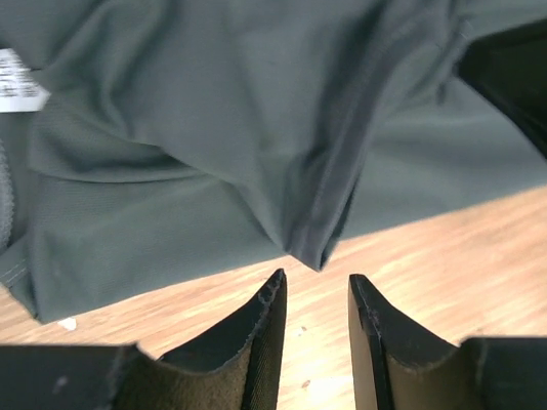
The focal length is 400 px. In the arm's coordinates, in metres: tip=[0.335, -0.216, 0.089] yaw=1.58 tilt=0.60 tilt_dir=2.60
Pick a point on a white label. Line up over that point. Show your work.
White label: pixel (22, 94)
Where the gripper would land: (284, 231)
Error right in the picture ≈ -0.098 m
Error up in the picture ≈ 0.064 m
Picture right, in the arm's axes = (cos(yaw), sin(yaw)) = (cos(1.58), sin(1.58)) = (-0.009, 1.000)
Picture up, in the arm's axes = (-sin(yaw), cos(yaw)) = (-1.000, -0.009)
Move = error right × picture right + error up × picture up = -0.098 × (-0.009, 1.000) + 0.064 × (-1.000, -0.009) = (-0.063, -0.099) m
New position = tip + move = (0.335, -0.216) + (-0.063, -0.099) = (0.272, -0.315) m
Distance to move = √((-0.063)² + (-0.099)²) = 0.117 m
Lined up already (within 0.02 m)? 0.117 ≥ 0.02, so no
